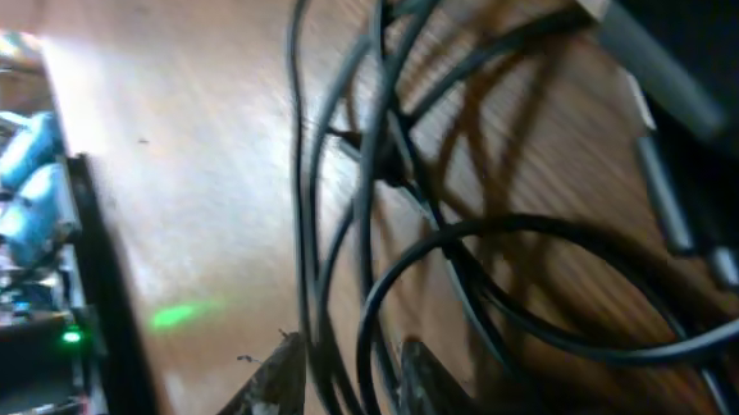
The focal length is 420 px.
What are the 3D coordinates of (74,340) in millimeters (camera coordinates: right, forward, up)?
(-214, 294, -96)

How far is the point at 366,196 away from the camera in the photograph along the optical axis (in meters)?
0.112

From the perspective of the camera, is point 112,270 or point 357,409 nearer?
point 357,409

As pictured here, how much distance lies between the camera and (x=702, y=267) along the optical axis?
6.9cm

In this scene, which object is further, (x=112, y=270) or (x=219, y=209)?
(x=112, y=270)

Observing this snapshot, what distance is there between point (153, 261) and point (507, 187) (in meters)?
0.251

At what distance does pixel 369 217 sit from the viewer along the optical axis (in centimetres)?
11.4

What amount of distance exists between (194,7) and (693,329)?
226mm

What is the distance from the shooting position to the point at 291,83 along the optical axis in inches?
5.75

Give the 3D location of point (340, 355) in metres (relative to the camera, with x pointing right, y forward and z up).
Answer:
(-0.010, 0.137, -0.049)

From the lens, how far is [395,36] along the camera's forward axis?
4.34 inches

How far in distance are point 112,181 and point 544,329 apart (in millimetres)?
355

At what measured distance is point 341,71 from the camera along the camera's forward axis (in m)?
0.127

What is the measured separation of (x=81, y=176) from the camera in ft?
1.292

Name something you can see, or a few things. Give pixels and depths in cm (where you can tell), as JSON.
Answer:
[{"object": "grey plug", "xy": [624, 37], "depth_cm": 5.9}, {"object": "cables", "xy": [336, 141]}]

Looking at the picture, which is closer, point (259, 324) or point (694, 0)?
point (694, 0)

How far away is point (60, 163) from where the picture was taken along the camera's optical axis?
39.6 cm

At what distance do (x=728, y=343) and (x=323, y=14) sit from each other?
0.127 meters
